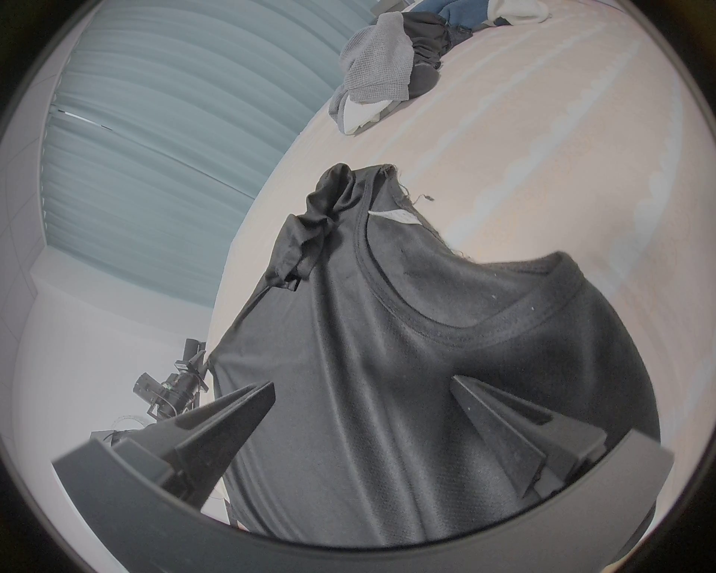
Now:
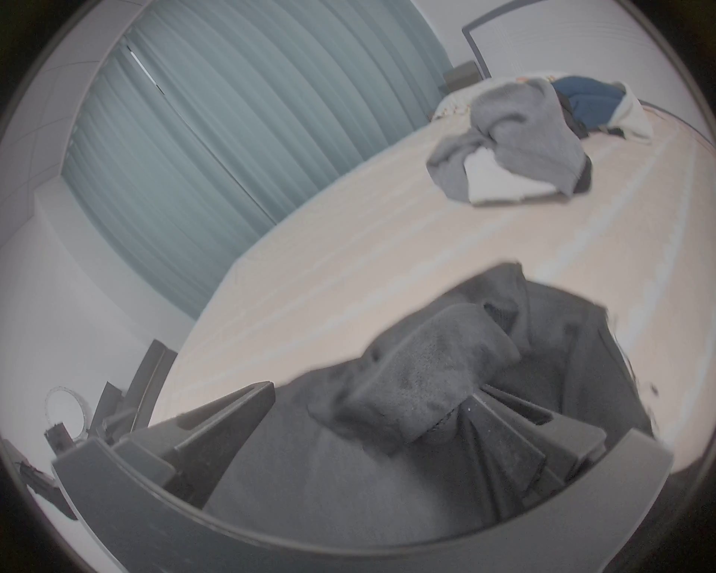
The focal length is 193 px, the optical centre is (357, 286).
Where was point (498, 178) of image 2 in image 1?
[357, 110]
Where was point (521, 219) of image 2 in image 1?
[374, 132]
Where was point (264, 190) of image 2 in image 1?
[236, 172]
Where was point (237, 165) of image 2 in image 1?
[204, 160]
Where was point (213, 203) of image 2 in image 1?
[195, 201]
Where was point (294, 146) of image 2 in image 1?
[249, 123]
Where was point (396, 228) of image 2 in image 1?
[315, 169]
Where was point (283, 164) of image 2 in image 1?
[244, 143]
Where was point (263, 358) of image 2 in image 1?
[253, 283]
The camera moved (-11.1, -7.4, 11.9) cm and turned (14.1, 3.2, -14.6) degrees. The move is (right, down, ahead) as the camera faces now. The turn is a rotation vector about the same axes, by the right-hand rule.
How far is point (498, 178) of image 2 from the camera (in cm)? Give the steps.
Same point in image 1: (357, 110)
Lens distortion: too large to triangulate
Depth ≈ 16.3 cm
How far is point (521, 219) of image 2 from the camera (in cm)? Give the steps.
Same point in image 1: (374, 132)
Lens distortion: too large to triangulate
Depth ≈ 15.3 cm
